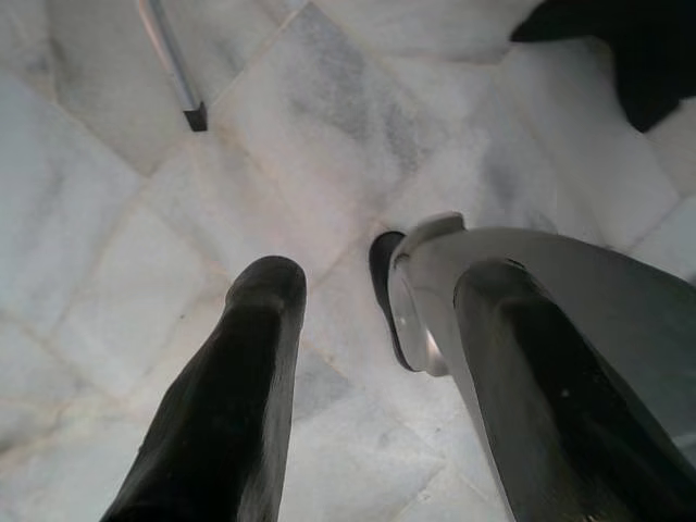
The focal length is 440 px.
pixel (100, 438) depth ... 645 mm.
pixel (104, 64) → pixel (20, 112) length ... 136 mm.
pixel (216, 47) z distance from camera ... 587 mm.
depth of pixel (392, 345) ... 622 mm.
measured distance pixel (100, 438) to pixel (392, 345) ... 450 mm.
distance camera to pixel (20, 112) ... 600 mm.
